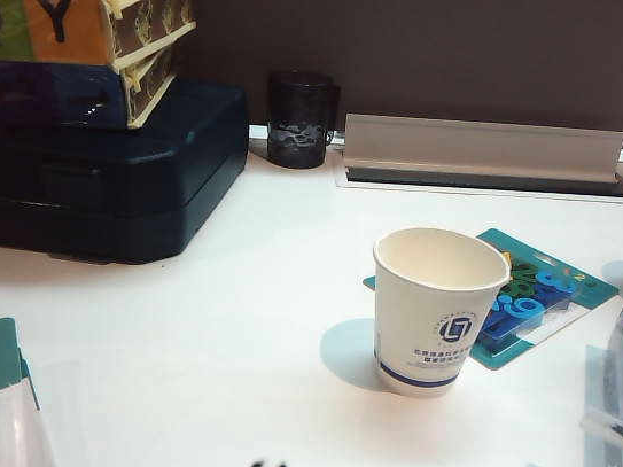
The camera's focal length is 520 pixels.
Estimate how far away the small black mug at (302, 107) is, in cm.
61.6
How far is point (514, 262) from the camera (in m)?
0.449
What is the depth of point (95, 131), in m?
0.414
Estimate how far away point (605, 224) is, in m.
0.561
